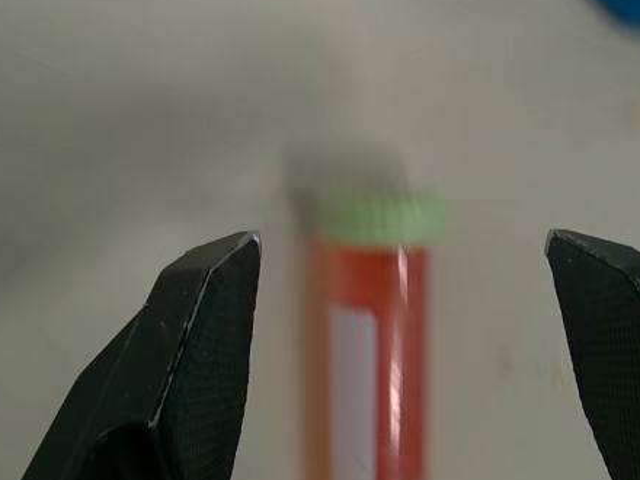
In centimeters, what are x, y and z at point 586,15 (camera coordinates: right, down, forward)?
(8.3, -7.0, 17.0)

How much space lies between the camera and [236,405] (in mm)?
86

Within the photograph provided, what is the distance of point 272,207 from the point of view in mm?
164

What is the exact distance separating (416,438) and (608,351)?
3.45 inches

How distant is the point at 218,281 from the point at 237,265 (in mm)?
11

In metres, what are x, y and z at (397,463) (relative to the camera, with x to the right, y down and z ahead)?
(0.021, 0.059, 0.155)

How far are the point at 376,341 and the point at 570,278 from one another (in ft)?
0.22

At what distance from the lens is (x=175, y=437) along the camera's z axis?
6.4 cm

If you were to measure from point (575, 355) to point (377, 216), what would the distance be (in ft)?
0.23

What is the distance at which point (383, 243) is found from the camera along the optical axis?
0.15 meters

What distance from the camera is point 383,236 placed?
15.0cm

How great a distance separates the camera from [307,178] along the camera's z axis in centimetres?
16.4

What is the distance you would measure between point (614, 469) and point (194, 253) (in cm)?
6.8

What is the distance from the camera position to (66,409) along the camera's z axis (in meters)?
0.07

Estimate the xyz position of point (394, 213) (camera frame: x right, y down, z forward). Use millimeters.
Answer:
(20, -7, 153)

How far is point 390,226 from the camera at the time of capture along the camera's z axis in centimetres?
15.1

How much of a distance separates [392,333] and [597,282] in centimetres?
7.5

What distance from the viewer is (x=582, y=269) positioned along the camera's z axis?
8.9cm

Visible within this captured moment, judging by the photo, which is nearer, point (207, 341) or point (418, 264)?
point (207, 341)
